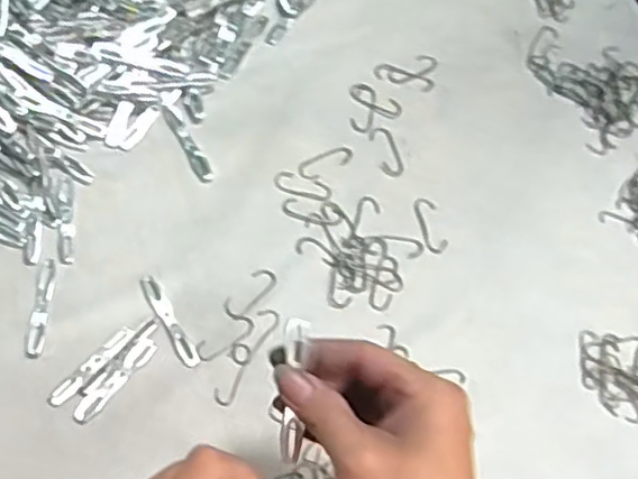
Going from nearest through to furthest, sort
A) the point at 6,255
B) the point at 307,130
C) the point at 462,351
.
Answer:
1. the point at 6,255
2. the point at 462,351
3. the point at 307,130

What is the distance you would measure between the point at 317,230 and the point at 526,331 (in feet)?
0.510

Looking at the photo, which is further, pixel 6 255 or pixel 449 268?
pixel 449 268

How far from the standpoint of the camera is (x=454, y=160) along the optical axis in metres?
0.572

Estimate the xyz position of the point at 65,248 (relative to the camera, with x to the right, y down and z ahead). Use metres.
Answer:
(-0.171, 0.004, 0.461)

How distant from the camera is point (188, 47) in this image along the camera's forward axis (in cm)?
56.1

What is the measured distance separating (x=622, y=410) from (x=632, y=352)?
42mm

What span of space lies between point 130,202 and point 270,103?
0.138 metres

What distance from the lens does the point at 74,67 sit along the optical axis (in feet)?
1.669

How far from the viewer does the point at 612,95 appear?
636 mm

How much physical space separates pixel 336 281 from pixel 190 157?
0.138 meters

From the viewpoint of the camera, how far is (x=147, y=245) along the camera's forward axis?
47.6 centimetres

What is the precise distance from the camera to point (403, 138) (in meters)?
0.573

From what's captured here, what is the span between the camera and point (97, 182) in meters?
0.492

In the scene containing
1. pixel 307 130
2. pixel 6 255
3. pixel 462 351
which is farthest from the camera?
pixel 307 130

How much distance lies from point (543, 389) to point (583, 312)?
0.070 m

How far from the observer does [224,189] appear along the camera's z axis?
20.22 inches

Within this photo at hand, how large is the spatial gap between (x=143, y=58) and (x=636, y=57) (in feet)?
1.294

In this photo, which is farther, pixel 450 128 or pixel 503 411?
pixel 450 128

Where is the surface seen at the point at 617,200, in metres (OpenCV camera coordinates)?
(0.208, -0.023, 0.586)

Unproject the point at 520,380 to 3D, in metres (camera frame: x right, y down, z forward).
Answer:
(0.127, 0.094, 0.491)

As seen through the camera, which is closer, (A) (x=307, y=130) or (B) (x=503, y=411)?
(B) (x=503, y=411)

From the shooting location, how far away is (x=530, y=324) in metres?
0.519
